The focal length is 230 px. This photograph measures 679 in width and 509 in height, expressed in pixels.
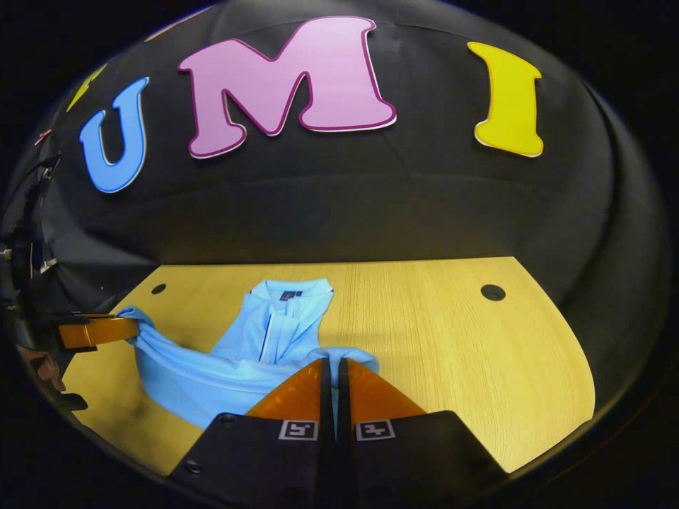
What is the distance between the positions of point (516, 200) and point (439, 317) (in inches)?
12.94

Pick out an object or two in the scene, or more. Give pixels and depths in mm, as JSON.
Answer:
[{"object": "table", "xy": [458, 354], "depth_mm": 248}, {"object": "shirt", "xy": [274, 329], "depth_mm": 320}]

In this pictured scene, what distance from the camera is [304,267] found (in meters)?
0.519

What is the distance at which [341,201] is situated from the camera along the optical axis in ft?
1.318

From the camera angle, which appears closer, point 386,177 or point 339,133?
point 339,133

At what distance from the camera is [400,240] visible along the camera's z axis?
46.6 centimetres

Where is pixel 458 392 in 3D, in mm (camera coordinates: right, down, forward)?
(145, 185, 195)

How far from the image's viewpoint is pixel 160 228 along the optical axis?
446 mm

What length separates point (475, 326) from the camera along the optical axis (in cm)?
28.5

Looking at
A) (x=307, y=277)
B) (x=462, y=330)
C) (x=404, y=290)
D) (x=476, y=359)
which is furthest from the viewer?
(x=307, y=277)

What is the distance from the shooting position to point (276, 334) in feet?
1.019

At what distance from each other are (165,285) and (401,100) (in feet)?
2.322

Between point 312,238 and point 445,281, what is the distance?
289 millimetres

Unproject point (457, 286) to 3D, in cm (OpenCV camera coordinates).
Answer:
(22.3, 6.7, 38.4)

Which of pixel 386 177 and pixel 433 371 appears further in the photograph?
pixel 386 177

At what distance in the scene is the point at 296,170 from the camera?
0.356m

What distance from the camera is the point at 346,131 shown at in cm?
30.7

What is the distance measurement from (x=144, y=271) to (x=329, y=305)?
660 mm
